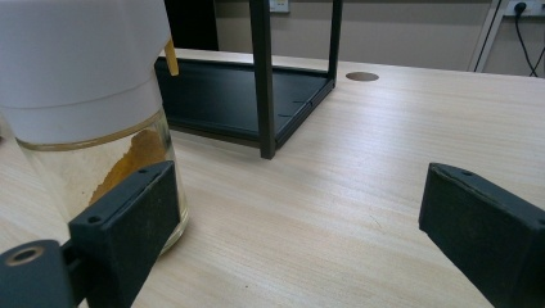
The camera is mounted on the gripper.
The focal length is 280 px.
- the spot at pixel (427, 25) depth from viewpoint: 48.4 inches
- nearer item, the spot at pixel (316, 25) vs the spot at pixel (375, 175): The spot at pixel (375, 175)
- far object the spot at pixel (156, 102) vs the spot at pixel (220, 162): The spot at pixel (220, 162)
